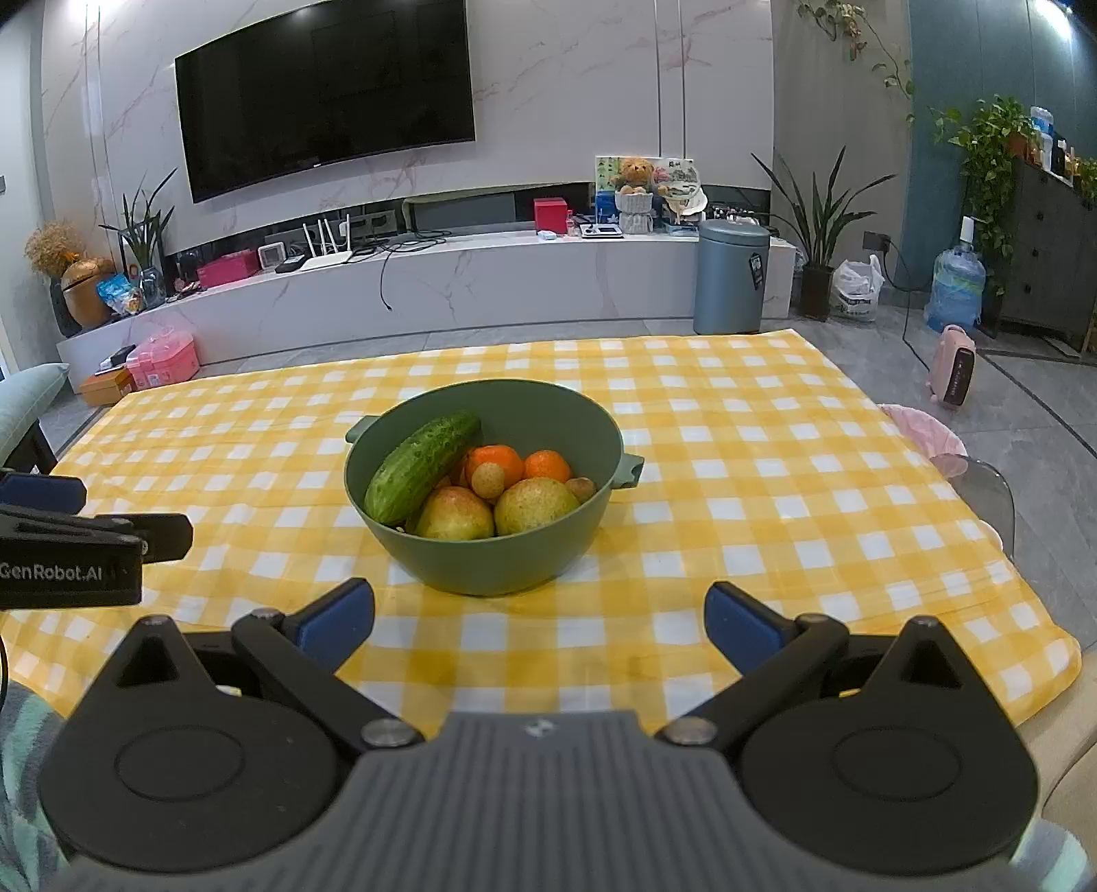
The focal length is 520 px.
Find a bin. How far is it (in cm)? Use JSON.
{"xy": [731, 275], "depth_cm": 153.0}
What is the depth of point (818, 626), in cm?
8.3
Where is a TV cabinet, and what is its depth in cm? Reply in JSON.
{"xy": [480, 275], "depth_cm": 174.9}
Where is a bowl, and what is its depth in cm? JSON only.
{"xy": [480, 560], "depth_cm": 29.8}
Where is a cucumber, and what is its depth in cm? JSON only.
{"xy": [422, 467], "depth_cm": 33.8}
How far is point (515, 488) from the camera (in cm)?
35.6
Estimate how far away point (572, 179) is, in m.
1.778
